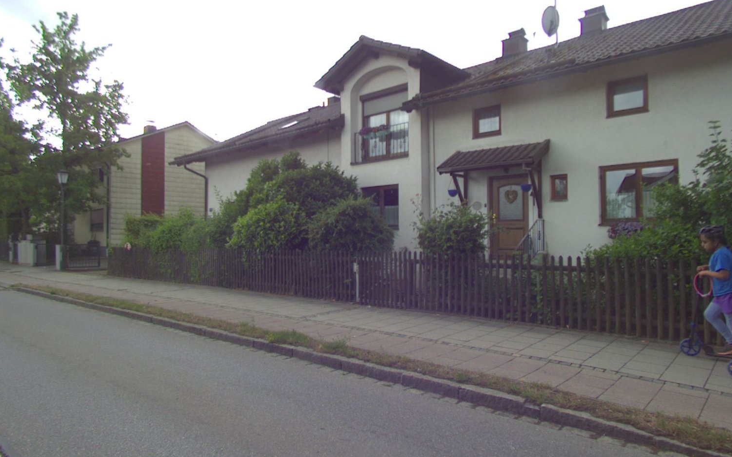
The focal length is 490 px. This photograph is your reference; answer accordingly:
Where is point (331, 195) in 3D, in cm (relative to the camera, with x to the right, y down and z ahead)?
(-91, -86, 1291)

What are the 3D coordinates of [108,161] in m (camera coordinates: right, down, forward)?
(-15.20, -3.86, 28.12)

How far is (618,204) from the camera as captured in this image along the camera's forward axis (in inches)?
425

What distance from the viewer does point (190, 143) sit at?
105ft

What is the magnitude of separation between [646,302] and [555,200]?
463cm

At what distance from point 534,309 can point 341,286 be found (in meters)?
3.99

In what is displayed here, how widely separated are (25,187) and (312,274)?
66.1 ft

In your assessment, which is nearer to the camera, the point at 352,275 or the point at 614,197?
the point at 352,275

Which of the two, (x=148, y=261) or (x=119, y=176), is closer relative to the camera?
(x=148, y=261)

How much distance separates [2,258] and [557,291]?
95.9ft

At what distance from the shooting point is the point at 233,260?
12155 mm

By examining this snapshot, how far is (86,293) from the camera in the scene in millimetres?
12218

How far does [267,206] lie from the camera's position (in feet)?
38.2

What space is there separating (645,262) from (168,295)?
9.70 meters

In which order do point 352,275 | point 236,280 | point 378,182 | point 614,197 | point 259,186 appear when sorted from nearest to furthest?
point 352,275 < point 614,197 < point 236,280 < point 259,186 < point 378,182

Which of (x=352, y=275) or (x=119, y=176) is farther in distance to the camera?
(x=119, y=176)

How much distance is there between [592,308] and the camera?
675 centimetres

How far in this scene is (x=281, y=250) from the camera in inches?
437

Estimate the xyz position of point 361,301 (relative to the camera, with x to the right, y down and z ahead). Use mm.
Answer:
(-83, 1358, 9342)

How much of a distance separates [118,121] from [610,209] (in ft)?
85.9

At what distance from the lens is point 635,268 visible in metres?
6.46

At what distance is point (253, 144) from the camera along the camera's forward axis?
17107 millimetres

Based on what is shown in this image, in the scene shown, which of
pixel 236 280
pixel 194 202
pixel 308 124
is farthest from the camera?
pixel 194 202
